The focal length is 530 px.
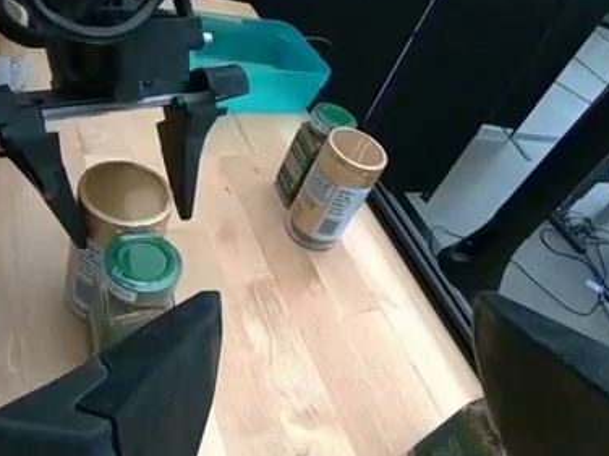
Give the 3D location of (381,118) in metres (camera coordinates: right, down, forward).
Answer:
(0.262, -0.374, 1.794)

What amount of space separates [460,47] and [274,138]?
1261mm

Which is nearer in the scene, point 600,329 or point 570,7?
point 570,7

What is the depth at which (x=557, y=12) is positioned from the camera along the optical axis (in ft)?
5.582

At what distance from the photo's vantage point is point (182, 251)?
0.458 m

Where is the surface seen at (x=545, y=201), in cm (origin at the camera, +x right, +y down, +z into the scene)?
(78.2, -8.8, 171.5)

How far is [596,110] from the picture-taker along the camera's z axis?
5.070 ft

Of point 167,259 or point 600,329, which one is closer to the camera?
point 167,259

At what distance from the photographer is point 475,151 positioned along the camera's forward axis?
2766mm

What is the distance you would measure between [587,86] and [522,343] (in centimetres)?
435.6

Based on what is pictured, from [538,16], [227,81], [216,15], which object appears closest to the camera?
[227,81]

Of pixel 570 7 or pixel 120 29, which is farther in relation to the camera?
pixel 570 7

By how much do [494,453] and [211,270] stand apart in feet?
0.844

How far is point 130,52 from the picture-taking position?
28.0 cm

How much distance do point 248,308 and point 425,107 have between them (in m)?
1.538

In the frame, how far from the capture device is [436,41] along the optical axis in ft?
5.316

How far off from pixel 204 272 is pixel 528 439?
387 mm

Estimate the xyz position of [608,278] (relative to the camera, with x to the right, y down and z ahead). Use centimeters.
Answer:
(137.8, 23.0, 239.6)

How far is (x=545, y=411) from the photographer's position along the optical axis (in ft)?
0.263

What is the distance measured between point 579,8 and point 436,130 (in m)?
0.624

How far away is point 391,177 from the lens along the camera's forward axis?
206.6 cm

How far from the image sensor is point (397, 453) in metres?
0.403

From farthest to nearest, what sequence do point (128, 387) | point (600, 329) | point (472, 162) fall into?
1. point (472, 162)
2. point (600, 329)
3. point (128, 387)
